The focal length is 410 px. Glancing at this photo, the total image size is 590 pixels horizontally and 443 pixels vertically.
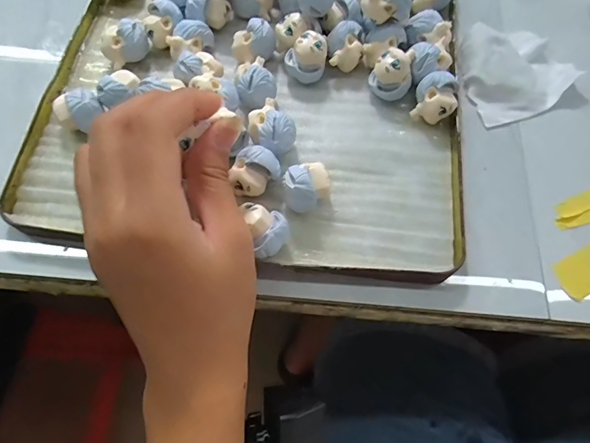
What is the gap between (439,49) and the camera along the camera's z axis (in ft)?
0.788

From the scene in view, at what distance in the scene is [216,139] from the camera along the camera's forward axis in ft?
0.593

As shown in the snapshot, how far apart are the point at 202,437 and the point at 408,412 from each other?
0.222 m

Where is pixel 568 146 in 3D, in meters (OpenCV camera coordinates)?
(0.165, -0.045, 0.248)

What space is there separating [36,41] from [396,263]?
0.890 feet

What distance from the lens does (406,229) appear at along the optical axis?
0.217 meters

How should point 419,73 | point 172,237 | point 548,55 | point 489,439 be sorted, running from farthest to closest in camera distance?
point 489,439
point 548,55
point 419,73
point 172,237

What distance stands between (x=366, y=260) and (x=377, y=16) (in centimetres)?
14.3

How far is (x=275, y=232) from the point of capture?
0.194m

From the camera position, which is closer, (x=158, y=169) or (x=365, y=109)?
(x=158, y=169)

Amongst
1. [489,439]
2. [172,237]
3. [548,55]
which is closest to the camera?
[172,237]

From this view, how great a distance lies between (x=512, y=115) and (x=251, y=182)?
165 mm

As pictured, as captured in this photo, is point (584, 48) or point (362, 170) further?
point (584, 48)

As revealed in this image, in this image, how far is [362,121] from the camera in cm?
24.3

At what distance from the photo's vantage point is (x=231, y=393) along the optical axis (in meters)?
0.182

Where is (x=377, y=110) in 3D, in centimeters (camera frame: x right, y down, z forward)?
(4.9, -6.6, 24.7)

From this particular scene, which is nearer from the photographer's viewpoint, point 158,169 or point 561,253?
point 158,169

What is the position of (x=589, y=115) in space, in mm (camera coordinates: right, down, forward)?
(181, -65, 254)

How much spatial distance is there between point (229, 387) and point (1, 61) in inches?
9.75

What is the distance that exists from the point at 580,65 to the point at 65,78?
0.318 m

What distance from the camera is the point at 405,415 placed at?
0.335 meters

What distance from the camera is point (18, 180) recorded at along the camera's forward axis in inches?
8.72

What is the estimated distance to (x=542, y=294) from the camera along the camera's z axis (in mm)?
207
